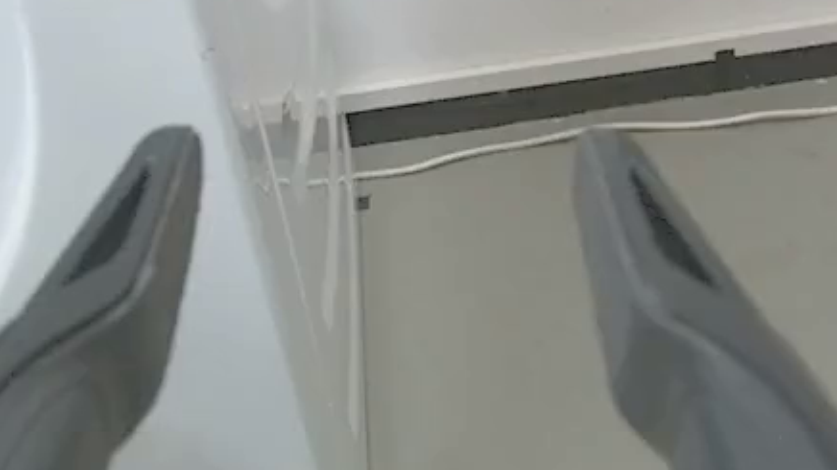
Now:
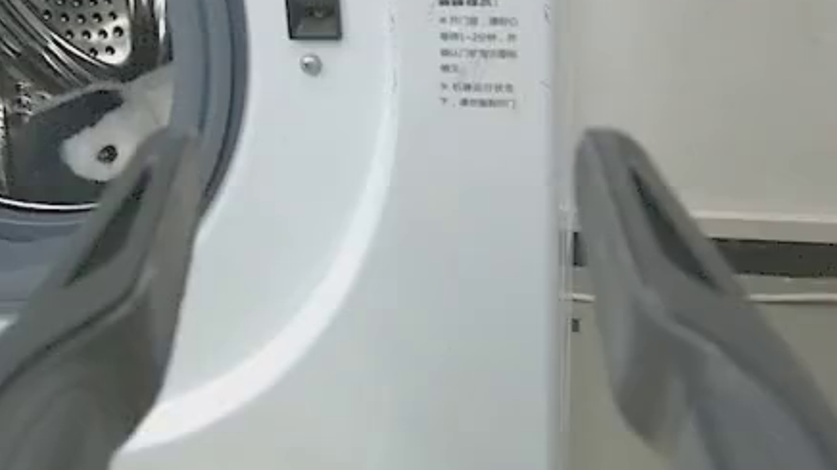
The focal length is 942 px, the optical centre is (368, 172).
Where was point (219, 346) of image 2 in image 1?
out of view
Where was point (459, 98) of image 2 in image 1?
out of view
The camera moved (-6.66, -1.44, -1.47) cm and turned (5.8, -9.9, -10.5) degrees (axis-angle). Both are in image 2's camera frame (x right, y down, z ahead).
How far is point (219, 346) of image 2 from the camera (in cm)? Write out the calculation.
Same point in image 1: out of view, so can't triangulate
Depth ≈ 47.7 cm
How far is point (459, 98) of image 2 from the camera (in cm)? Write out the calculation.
Same point in image 1: out of view, so can't triangulate
Depth ≈ 37.4 cm
